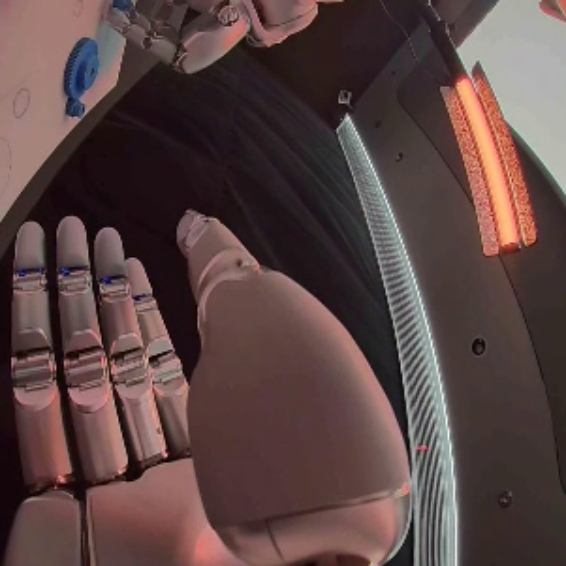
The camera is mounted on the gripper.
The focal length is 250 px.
Taking depth into account, the surface at [66, 108] and the surface at [31, 166] are 3.0 in apart.
Looking through the camera, the surface at [6, 183] is about 5.3 in away.
Straight-line distance, the surface at [83, 44] to the surface at [32, 196]: 6.8 in.
Taking the surface at [31, 166] as the reference, the surface at [117, 59] is farther away by 4.5 in.
The 3D distance between the surface at [108, 40] and the surface at [6, 183] comes to 8.3 in.
The z-distance from the camera to the surface at [66, 108] is 7.8 in.
For the surface at [83, 44] versus the surface at [32, 196], closer to the camera is the surface at [83, 44].
In this image, the depth of the surface at [108, 40] is roughly 8.9 in.
